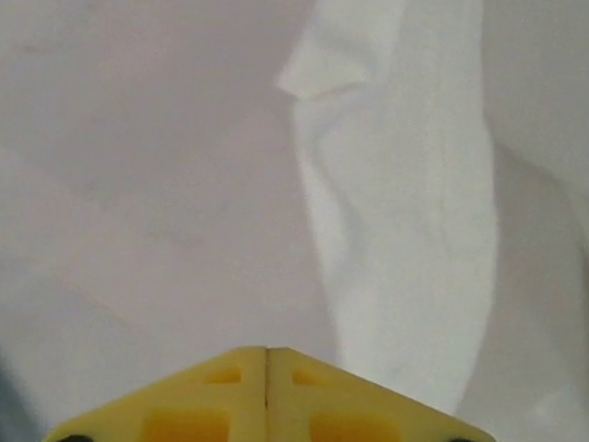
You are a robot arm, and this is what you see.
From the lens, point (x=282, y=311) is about 242 mm away.
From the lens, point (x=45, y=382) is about 271 mm away.
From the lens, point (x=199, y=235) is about 274 mm away.
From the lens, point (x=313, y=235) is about 252 mm away.
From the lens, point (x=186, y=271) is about 268 mm away.
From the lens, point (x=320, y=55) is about 293 mm away.
